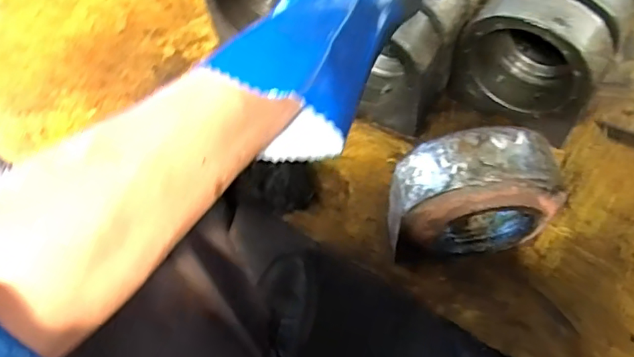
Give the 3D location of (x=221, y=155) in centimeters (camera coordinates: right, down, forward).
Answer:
(-5.4, -1.3, 29.0)

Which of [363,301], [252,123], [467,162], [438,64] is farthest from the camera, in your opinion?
[438,64]

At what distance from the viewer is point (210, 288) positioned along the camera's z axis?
37.7 centimetres

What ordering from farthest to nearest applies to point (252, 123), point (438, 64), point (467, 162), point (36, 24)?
point (36, 24) > point (438, 64) > point (467, 162) > point (252, 123)

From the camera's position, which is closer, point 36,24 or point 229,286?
point 229,286

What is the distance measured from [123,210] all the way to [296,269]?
0.568 meters

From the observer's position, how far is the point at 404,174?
0.696 m

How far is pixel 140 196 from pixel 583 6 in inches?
29.86

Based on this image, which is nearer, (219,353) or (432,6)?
(219,353)

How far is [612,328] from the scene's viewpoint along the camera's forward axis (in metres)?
0.751

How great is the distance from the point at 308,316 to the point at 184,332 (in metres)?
0.413

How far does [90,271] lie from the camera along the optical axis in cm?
25.2

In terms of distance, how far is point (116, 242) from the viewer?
259mm

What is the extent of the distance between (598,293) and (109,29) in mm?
1146

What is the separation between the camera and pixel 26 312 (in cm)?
23.1

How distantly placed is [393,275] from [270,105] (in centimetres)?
58.0

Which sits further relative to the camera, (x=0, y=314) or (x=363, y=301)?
(x=363, y=301)

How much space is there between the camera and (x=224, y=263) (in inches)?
16.30

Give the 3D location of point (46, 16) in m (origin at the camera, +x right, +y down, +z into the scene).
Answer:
(-0.657, -0.393, 1.244)

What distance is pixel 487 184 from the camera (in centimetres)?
62.3

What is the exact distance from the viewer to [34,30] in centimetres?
121.9

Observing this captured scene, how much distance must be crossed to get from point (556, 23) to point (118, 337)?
0.720 m

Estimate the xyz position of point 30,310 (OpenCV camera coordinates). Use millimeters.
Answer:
(-129, 59, 232)
